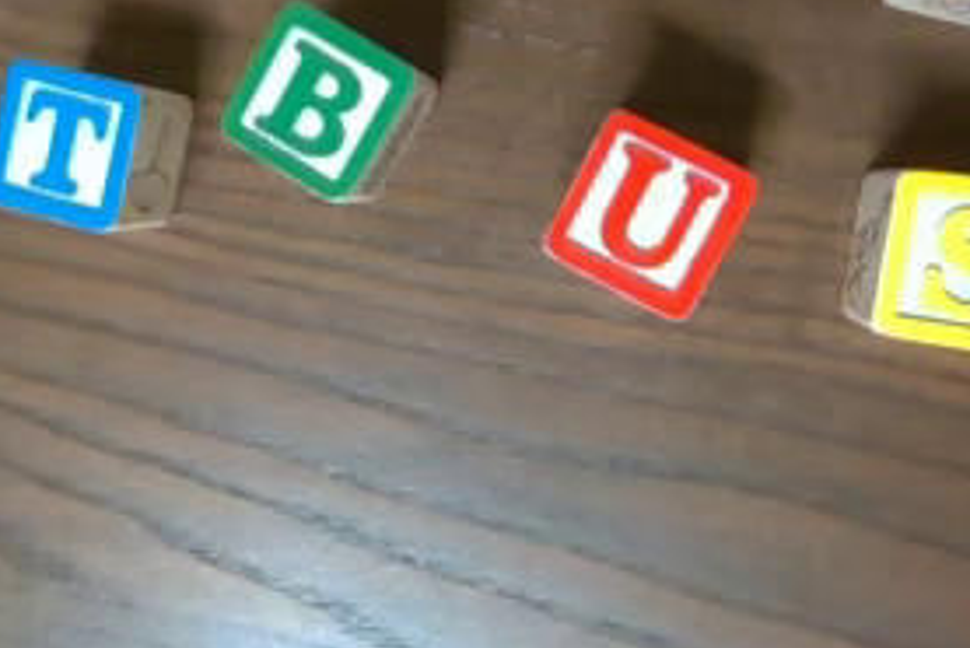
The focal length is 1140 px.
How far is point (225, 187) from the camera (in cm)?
25.6
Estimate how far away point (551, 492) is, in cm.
24.6
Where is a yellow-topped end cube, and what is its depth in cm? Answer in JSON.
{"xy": [964, 239], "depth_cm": 19.7}
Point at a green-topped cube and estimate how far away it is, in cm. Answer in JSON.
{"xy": [327, 106], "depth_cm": 21.9}
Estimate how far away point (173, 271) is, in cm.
26.1
